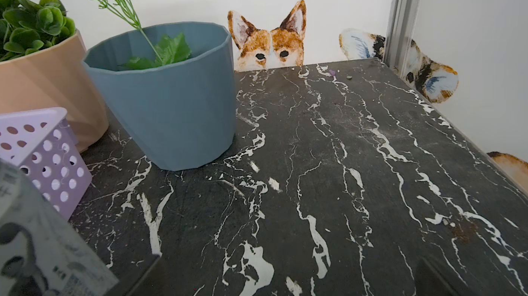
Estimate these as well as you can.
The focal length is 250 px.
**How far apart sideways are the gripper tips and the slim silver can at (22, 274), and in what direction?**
Approximately 0.095 m to the left.

